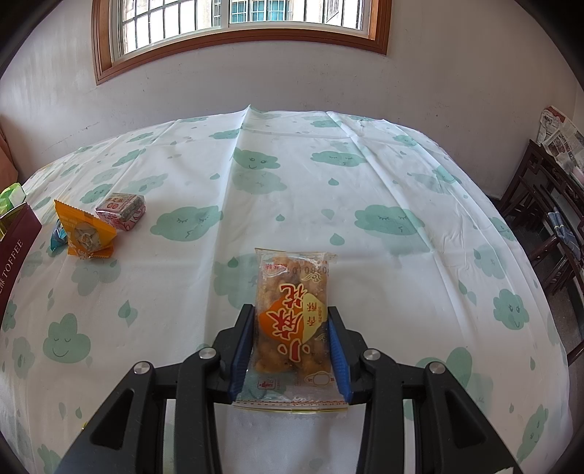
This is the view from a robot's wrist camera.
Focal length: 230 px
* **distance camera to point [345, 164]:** 254 millimeters
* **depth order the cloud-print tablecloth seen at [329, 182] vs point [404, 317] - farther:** the cloud-print tablecloth seen at [329, 182]
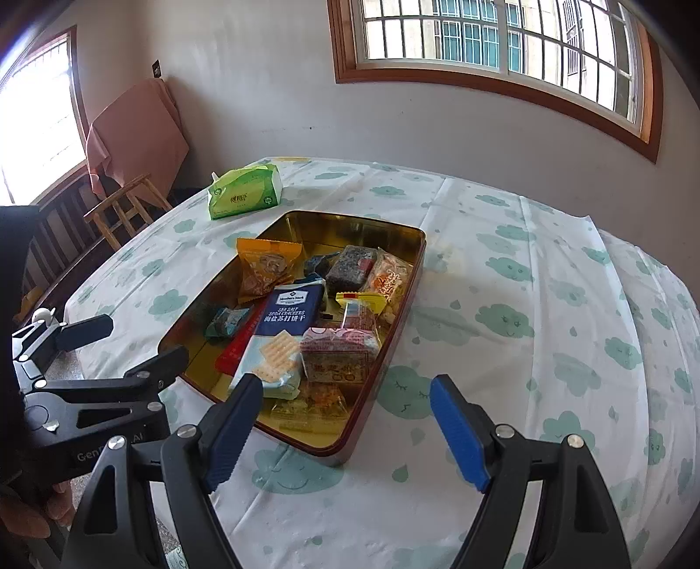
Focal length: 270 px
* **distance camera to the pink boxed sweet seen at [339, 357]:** 172 millimeters
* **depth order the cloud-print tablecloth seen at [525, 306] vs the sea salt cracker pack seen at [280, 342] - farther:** the cloud-print tablecloth
